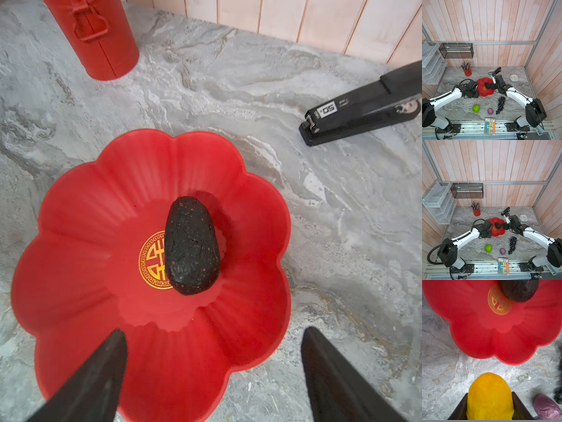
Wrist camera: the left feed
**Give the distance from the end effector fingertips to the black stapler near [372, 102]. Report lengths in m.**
about 0.293 metres

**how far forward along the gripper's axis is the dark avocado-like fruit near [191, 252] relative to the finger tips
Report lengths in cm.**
about 10.4 centimetres

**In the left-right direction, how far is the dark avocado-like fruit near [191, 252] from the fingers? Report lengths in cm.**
left by 1.5 centimetres

